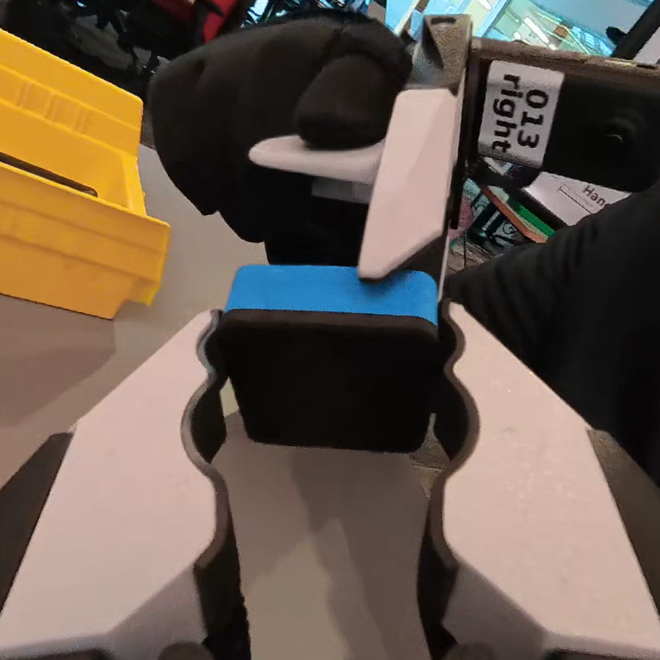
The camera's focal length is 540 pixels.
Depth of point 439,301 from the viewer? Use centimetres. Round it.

roughly 13 centimetres

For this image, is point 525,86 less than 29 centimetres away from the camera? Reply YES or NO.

YES

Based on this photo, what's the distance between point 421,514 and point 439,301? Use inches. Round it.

roughly 15 inches

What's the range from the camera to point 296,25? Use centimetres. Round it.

roughly 19 centimetres

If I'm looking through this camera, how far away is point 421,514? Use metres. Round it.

roughly 0.46 metres

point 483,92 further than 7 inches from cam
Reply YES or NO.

YES

